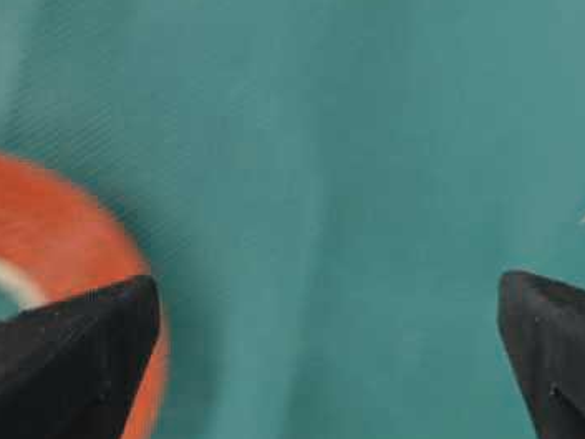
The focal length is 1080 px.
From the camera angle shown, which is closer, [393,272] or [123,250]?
[123,250]

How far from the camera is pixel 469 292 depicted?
0.231m

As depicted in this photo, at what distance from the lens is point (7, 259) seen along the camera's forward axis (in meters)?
0.197

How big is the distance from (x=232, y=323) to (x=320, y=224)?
0.092 ft

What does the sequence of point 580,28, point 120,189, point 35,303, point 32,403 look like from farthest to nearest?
1. point 580,28
2. point 120,189
3. point 35,303
4. point 32,403

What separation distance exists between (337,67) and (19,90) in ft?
0.217

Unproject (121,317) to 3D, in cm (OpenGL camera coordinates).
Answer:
(-2.2, -1.3, -13.9)

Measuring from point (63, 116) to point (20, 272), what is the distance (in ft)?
0.126

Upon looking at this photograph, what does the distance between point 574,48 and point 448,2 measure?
0.101 feet

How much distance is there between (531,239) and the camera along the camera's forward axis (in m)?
0.235

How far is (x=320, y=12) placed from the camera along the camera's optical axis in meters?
0.233

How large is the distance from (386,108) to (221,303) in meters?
0.055

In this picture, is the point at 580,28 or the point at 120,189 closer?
the point at 120,189

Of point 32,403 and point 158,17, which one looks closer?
point 32,403

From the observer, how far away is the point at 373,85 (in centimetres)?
23.3

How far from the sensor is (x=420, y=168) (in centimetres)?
23.2

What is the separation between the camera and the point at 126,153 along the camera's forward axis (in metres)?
0.222

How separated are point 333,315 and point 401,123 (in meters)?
0.044

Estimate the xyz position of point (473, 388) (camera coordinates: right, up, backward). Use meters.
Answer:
(0.039, -0.036, -0.228)

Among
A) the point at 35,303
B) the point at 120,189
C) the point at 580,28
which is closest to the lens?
the point at 35,303

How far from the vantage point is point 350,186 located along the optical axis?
0.229m

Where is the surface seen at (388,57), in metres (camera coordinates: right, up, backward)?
(0.021, 0.035, -0.234)

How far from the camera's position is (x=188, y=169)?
22.3 centimetres
